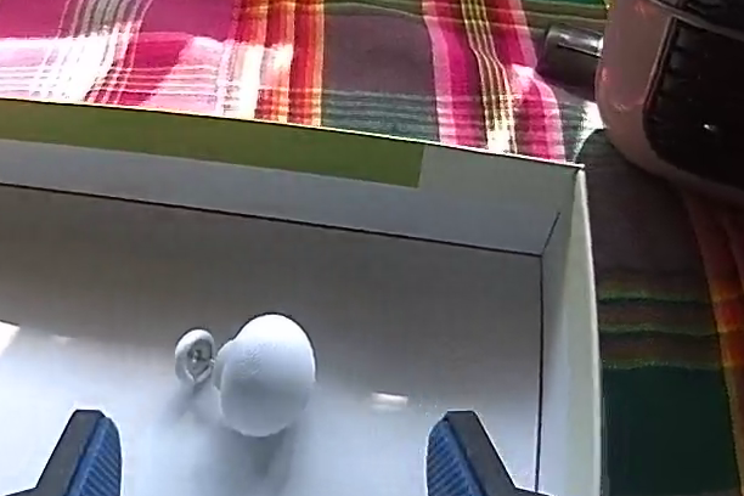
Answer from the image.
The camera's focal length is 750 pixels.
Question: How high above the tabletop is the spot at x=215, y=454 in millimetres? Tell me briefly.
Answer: It's 0 mm up.

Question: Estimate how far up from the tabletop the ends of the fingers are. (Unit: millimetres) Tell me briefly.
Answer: I'd estimate 32 mm.

